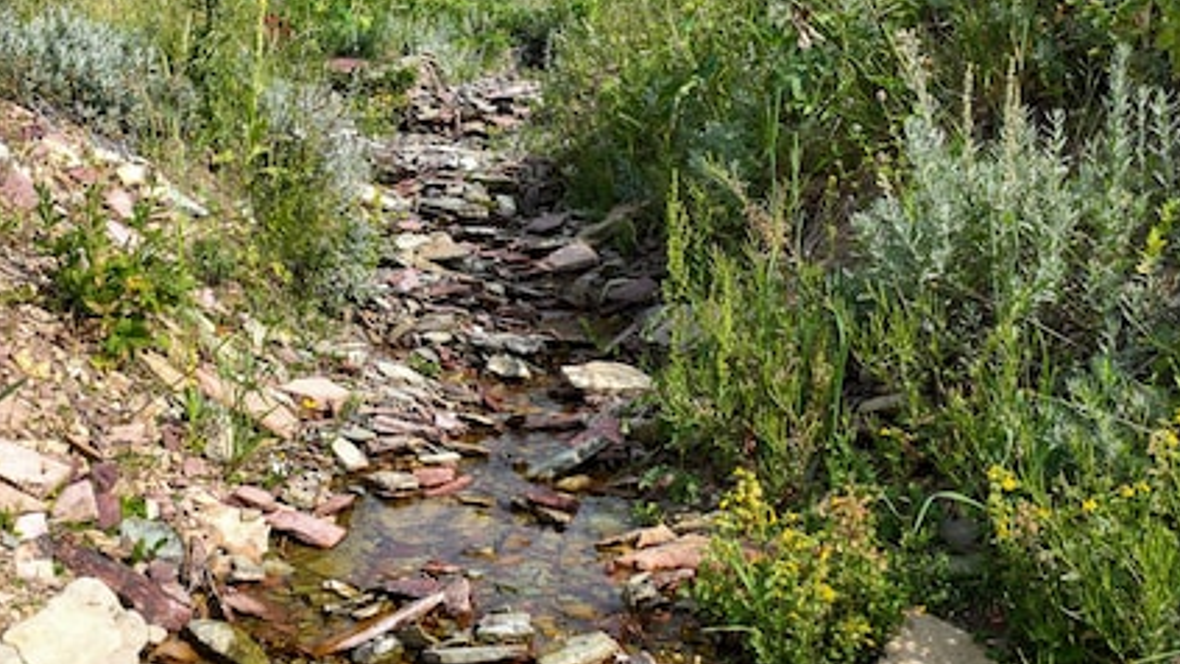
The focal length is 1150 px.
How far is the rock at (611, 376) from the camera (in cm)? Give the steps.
Opposite edges: (562, 378), (651, 378)
Physical size ≈ 34.8 cm
Size in pixels = 651 − 562 = 89 px
Distance from the camera = focal length × physical size / size in pixels = 1150 × 34.8 / 89 = 449.7 cm
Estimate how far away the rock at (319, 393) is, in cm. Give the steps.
Opposite edges: (285, 382), (346, 405)
Physical size ≈ 24.5 cm
Size in pixels = √((346 − 285)² + (405 − 382)²) = 65 px
Distance from the camera = focal length × physical size / size in pixels = 1150 × 24.5 / 65 = 433.5 cm
